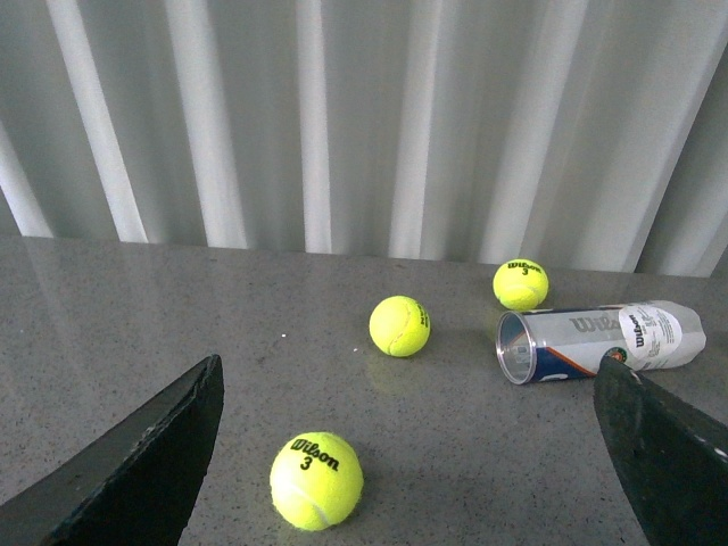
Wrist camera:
So how far away from us is the can near <597, 342> in this picture? Roughly is fine.
Answer:
The can near <597, 342> sits about 45 centimeters away.
Camera-to-pixel <88, 142> range? Roughly is fine.
Answer:
64 centimeters or so.
whether pixel <466, 50> is farther from the viewer than pixel <322, 408>
Yes or no?
Answer:
yes
Can you tell how far pixel <166, 203> is from the camera? Roughly is fine.
Answer:
Around 70 centimeters.
